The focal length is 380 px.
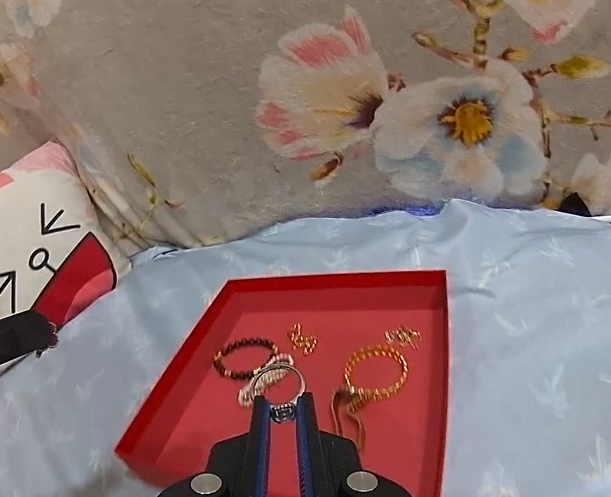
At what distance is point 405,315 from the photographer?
1.260 feet

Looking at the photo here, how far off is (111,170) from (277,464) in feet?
1.79

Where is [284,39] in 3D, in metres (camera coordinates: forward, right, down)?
(0.408, -0.021, -0.249)

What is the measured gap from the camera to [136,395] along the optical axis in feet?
1.20

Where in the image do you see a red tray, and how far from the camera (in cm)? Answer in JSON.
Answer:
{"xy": [170, 393], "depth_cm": 31.8}

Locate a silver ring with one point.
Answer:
(279, 382)

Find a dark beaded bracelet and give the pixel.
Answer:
(242, 362)

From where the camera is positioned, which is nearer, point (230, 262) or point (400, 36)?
point (400, 36)

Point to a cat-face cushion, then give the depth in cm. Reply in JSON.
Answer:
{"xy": [15, 250], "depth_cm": 48.8}

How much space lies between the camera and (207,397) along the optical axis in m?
0.34

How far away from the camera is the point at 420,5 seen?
0.34 m

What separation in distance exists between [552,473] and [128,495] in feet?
1.12

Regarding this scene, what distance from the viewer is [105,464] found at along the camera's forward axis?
286 mm

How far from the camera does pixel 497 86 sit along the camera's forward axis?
38.1cm

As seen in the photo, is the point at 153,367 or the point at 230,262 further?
the point at 230,262

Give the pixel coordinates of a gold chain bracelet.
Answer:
(375,371)

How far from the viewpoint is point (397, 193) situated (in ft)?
1.71

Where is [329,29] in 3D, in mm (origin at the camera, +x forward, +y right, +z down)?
(389, 29, -252)

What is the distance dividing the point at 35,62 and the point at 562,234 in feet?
2.62

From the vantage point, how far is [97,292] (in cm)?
56.5

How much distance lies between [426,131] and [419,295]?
0.21 metres

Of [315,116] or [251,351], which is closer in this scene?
[251,351]
